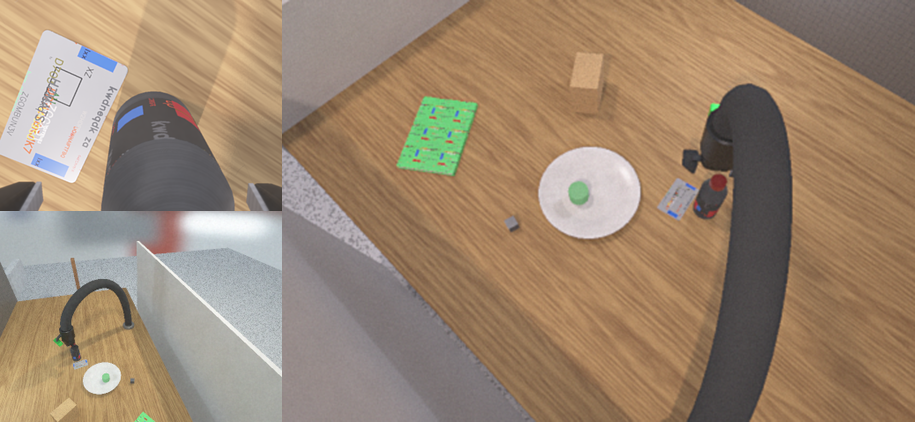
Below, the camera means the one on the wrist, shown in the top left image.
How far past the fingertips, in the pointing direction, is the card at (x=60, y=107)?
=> Estimated 10.4 centimetres.
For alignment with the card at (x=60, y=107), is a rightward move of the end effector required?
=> No
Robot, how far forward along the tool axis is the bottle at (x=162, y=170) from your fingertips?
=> Estimated 1.4 centimetres.
